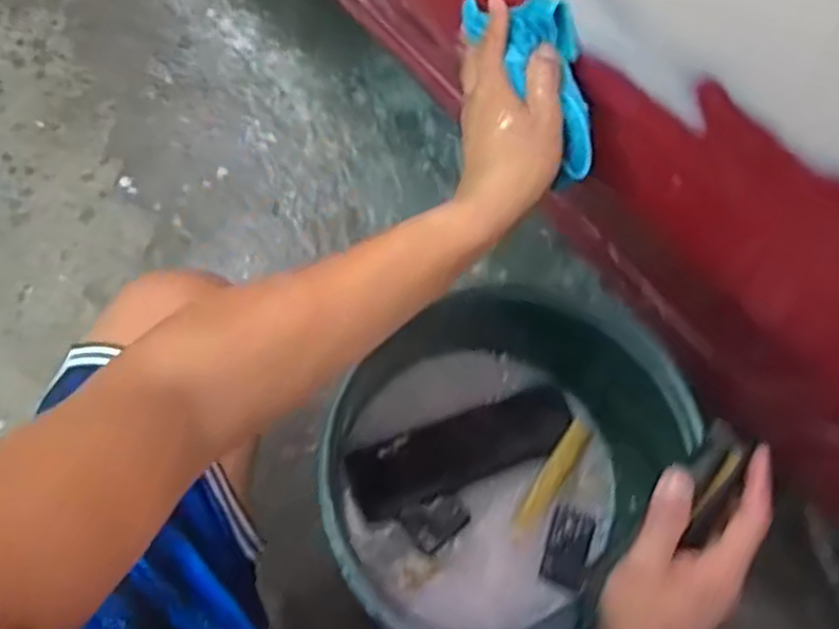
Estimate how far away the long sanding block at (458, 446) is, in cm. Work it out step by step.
Endpoints: (352, 490), (572, 414)
Actual size ≈ 23.1 cm
Size in the image = sqrt((572 - 352)^2 + (490 - 414)^2) = 233 px
Focal length ≈ 760 px
Depth = focal length * actual size / size in the image = 760 * 23.1 / 233 = 75.3 cm
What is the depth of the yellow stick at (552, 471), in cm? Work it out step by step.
Endpoints: (586, 423), (516, 536)
Actual size ≈ 13.2 cm
Size in the image = sqrt((586 - 516)^2 + (536 - 423)^2) = 133 px
Depth = focal length * actual size / size in the image = 760 * 13.2 / 133 = 75.4 cm
